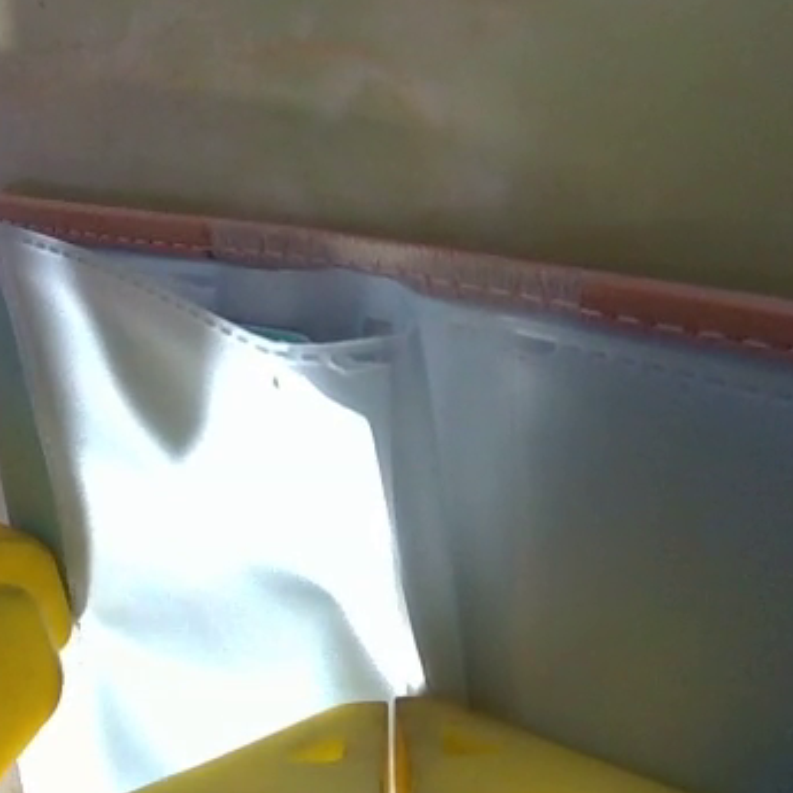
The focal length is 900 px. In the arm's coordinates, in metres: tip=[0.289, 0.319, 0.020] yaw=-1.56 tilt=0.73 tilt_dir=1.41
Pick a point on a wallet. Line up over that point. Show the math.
Wallet: pixel (766, 552)
Spot straight below the gripper: (427, 714)
Error right in the image ≈ 0.033 m
Error up in the image ≈ 0.031 m
Image right, in the arm's axes = (cos(yaw), sin(yaw)) = (cos(-1.56), sin(-1.56)) = (0.011, -1.000)
Image up, in the arm's axes = (-sin(yaw), cos(yaw)) = (1.000, 0.011)
Move = error right × image right + error up × image up = 0.033 × (0.011, -1.000) + 0.031 × (1.000, 0.011) = (0.031, -0.033) m
Target = tip + move = (0.289, 0.319) + (0.031, -0.033) = (0.320, 0.286) m
Distance to move = √(0.031² + (-0.033)²) = 0.045 m
Lined up before moving (within 0.02 m)? 0.045 ≥ 0.02, so no
